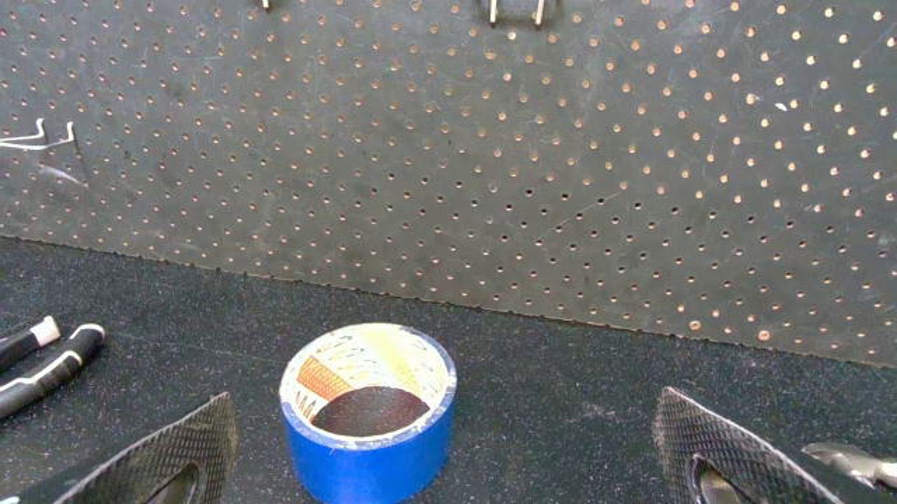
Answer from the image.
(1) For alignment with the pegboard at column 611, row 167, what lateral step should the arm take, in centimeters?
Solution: Around 10.6 cm to the right.
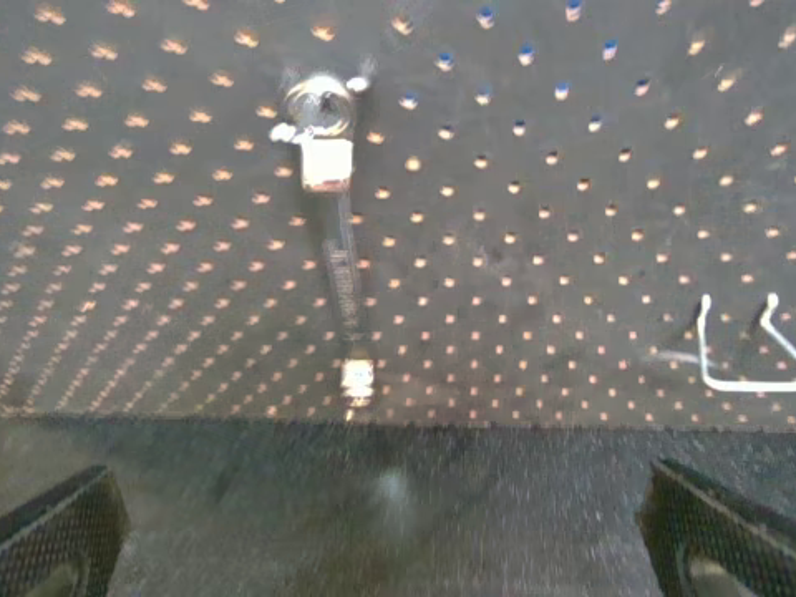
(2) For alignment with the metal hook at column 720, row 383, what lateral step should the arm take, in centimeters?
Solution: Around 16.4 cm to the right.
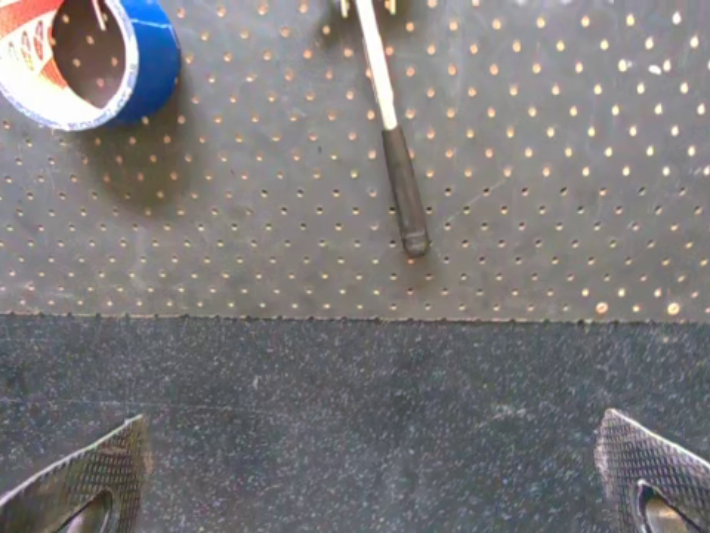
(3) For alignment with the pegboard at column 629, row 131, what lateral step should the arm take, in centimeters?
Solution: Around 15.2 cm to the right.
